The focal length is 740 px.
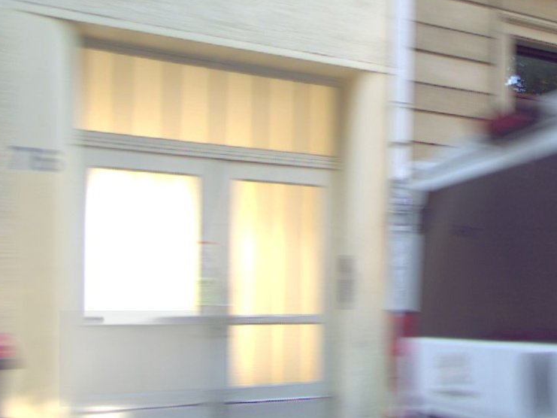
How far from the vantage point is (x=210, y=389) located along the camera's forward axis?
6109 millimetres

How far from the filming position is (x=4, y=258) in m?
5.34

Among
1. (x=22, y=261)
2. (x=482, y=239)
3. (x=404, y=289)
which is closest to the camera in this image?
(x=482, y=239)

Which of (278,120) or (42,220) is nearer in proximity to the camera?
(42,220)

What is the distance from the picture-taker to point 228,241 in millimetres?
6260

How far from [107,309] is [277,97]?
9.88 feet

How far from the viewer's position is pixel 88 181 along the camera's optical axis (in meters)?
5.99

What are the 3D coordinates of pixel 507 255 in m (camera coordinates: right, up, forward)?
(0.84, -0.16, 2.64)

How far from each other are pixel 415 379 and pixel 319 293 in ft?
10.7

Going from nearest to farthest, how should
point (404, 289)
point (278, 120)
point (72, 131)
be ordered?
point (404, 289), point (72, 131), point (278, 120)

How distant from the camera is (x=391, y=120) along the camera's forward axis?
20.3ft

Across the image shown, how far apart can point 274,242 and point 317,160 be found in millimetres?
2034

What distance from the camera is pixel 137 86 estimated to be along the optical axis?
7.91 metres

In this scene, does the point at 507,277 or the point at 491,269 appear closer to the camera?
the point at 507,277

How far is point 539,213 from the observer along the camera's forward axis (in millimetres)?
2565

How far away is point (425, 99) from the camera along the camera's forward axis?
637 centimetres

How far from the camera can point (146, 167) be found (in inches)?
241

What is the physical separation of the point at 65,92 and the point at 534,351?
14.4 feet

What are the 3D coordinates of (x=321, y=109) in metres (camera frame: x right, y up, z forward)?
(0.42, 0.89, 7.12)

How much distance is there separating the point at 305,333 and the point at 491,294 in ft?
15.2

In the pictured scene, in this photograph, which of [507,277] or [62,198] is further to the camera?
[62,198]

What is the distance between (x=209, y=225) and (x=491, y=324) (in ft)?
12.1

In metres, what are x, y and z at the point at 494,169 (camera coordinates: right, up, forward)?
(0.85, 0.15, 2.83)
